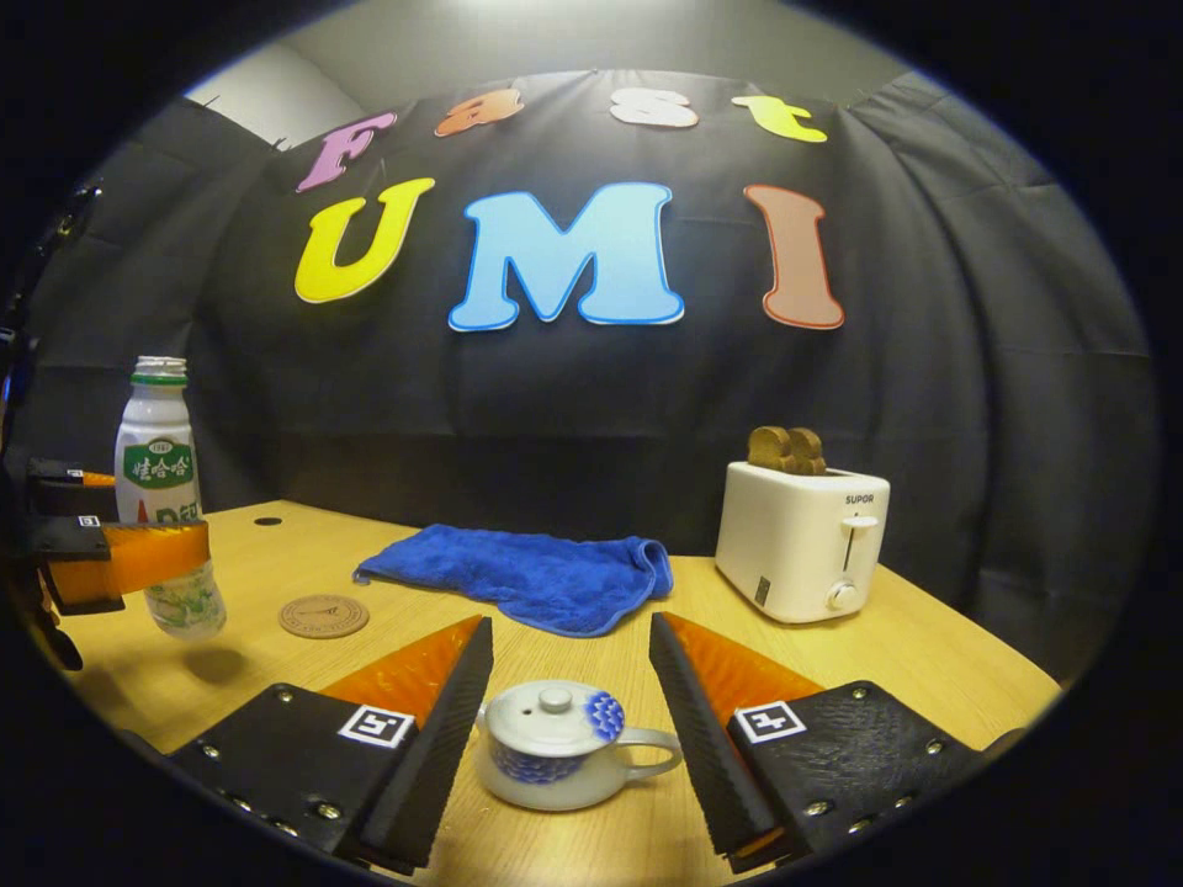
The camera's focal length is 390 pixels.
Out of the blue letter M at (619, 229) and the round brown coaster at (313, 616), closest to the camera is the round brown coaster.
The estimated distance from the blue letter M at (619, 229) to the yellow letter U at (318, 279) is 582 mm.
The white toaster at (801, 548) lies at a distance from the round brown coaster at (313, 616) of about 471 mm.
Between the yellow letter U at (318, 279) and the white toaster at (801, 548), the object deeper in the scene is the yellow letter U.
